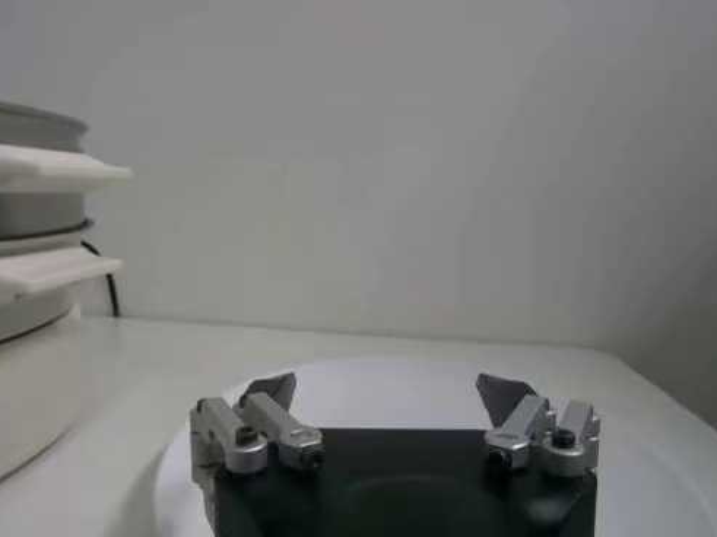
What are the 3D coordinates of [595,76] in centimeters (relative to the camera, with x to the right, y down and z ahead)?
(26.4, -21.4, 52.6)

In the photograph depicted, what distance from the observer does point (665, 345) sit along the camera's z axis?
583 millimetres

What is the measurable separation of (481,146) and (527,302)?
19.7 cm

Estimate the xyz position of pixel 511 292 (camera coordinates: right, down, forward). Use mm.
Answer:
(188, 30, 583)

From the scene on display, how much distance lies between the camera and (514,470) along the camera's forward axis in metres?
0.142

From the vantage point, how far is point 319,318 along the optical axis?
1.986ft

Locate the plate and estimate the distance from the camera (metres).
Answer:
(650, 492), 0.288 metres

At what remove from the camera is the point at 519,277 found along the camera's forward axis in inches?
22.78

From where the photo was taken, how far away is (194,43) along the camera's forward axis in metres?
0.561

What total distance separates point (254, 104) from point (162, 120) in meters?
0.116

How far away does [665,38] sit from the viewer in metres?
0.512

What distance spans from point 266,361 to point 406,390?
6.33 inches

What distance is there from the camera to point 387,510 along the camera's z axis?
12.2cm

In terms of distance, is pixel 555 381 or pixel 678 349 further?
pixel 678 349

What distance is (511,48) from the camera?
527 millimetres

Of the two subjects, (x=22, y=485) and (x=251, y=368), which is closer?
(x=22, y=485)

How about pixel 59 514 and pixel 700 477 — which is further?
pixel 700 477

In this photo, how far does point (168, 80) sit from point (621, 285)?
597mm
